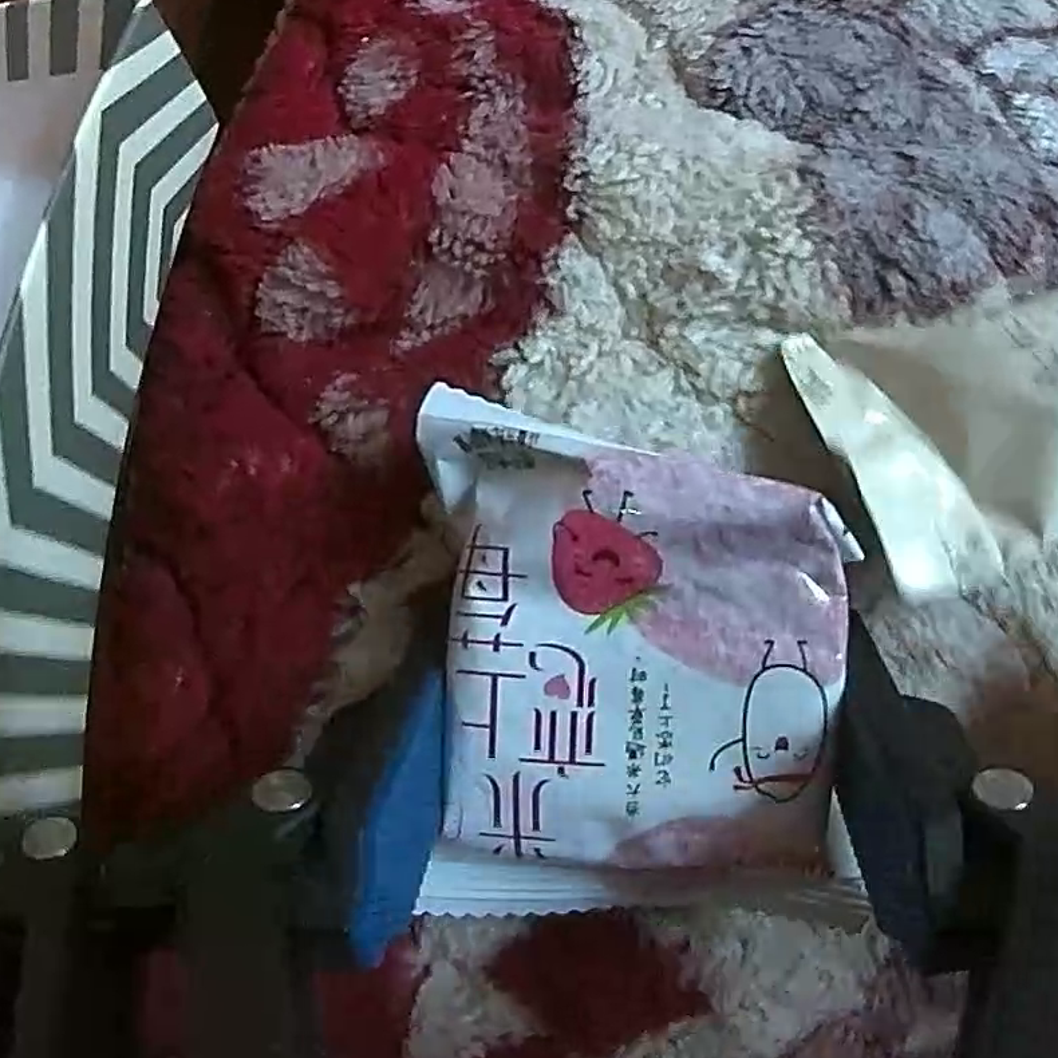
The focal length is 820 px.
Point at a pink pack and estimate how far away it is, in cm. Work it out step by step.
Location: (639, 663)
Endpoints: (448, 648), (847, 647)
Apparent span = sqrt((847 - 448)^2 + (648 - 647)^2) = 399 px
True span ≈ 5.1 cm
Depth = focal length * true span / apparent span = 820 * 5.1 / 399 = 10.5 cm
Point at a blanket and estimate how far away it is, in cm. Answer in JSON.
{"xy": [915, 47], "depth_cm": 16.5}
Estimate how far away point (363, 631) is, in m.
0.12
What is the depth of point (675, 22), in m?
0.16
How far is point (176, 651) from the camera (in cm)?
12.6
